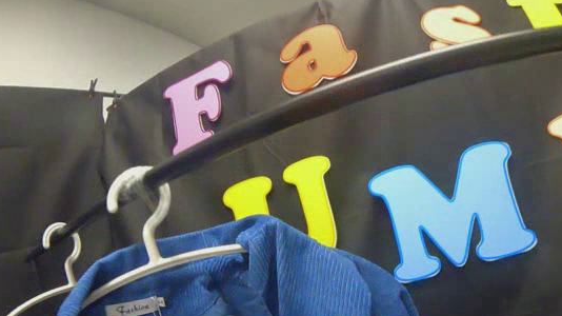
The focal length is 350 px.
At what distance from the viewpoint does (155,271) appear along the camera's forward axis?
0.26 metres

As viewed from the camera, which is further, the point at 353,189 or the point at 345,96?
the point at 353,189

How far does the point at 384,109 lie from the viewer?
2.733ft

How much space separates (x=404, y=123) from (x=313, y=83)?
11.39 inches

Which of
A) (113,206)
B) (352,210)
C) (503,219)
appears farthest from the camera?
(352,210)

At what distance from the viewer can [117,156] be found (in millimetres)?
1235

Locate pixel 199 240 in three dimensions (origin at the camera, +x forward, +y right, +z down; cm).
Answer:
(29.8, -7.8, 8.2)

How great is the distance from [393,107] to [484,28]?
1.262 feet

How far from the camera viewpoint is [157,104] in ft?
3.93

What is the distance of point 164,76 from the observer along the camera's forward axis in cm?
121.6

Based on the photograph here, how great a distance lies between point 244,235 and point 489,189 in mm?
656

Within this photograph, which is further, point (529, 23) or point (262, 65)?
point (262, 65)

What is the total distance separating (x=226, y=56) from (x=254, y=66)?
0.14 meters

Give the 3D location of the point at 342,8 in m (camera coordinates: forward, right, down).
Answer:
(0.949, 0.153, -0.534)

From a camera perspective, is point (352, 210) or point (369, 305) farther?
point (352, 210)

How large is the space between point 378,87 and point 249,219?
0.571 ft

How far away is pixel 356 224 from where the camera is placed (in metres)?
0.81

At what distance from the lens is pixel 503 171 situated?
669mm

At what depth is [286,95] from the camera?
3.166 feet

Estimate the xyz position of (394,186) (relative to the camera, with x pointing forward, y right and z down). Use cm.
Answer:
(78.0, 27.3, 7.6)

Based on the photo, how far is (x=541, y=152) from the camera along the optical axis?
24.75 inches

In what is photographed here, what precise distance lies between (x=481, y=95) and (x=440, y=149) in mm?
198

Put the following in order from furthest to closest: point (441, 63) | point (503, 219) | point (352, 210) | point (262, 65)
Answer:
point (262, 65), point (352, 210), point (503, 219), point (441, 63)
